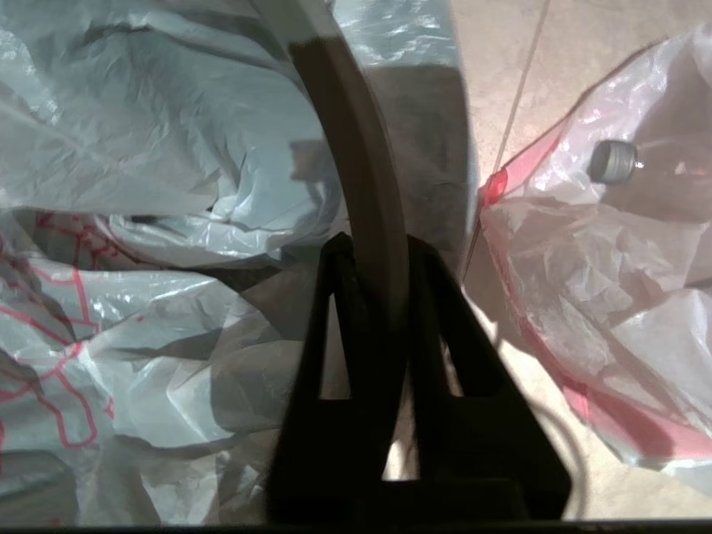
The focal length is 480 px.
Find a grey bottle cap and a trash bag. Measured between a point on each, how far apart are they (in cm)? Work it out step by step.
Grey bottle cap: at (611, 169), depth ≈ 30.3 cm
Trash bag: at (647, 317), depth ≈ 15.3 cm
Gap across the image ≈ 10.8 cm
Depth gap = 30.3 − 15.3 = 15.0 cm
Distance = √(gap across the image² + depth gap²) = √(10.8² + 15.0²) = 18.5 cm
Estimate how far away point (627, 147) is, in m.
0.301
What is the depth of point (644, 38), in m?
0.326
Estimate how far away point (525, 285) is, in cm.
21.6
